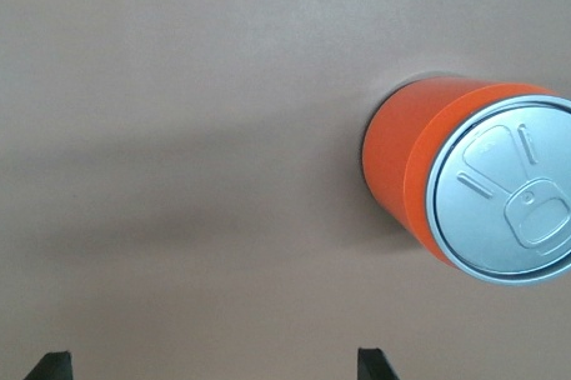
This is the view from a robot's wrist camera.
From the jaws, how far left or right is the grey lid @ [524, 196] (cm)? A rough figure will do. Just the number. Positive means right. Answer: +24
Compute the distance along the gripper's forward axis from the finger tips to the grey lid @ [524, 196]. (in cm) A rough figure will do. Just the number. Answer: 24
